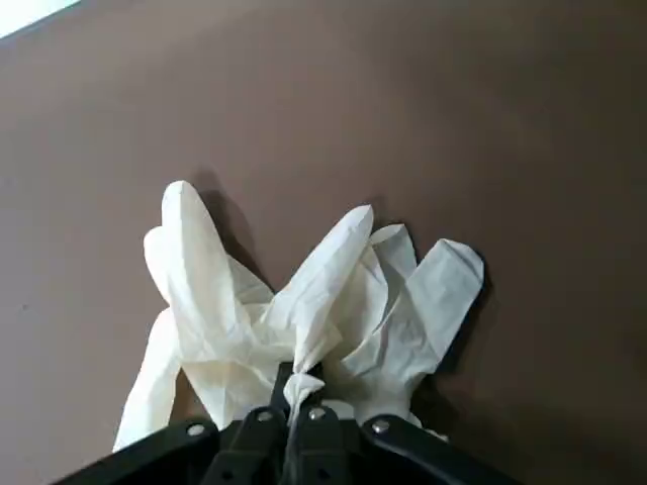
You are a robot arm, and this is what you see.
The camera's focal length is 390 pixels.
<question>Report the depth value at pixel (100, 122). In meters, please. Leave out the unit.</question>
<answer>0.197</answer>
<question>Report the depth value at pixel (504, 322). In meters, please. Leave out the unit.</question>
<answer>0.168</answer>
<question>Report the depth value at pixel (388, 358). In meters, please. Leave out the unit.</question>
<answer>0.153</answer>
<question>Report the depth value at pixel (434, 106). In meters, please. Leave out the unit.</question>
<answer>0.201</answer>
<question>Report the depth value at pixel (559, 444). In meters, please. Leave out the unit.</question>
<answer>0.154</answer>
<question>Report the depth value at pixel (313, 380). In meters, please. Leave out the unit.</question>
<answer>0.133</answer>
